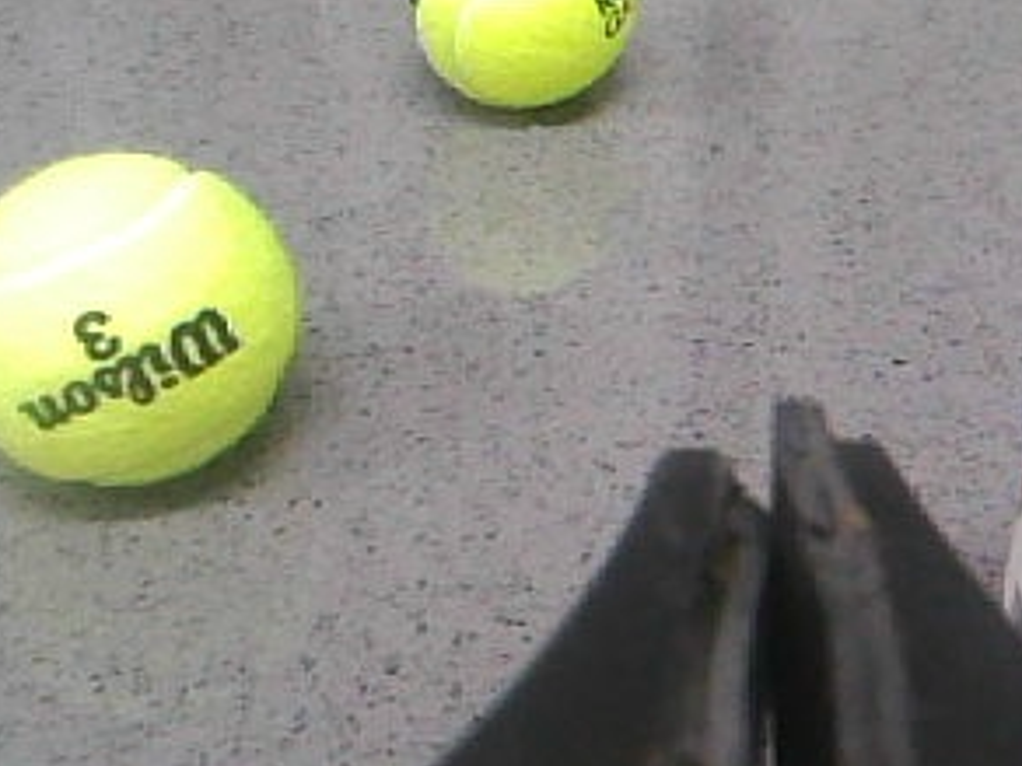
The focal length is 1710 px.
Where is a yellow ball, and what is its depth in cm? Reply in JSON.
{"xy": [124, 295], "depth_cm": 33.0}
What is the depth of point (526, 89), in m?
0.502
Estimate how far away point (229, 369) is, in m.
0.342
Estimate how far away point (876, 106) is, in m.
0.535
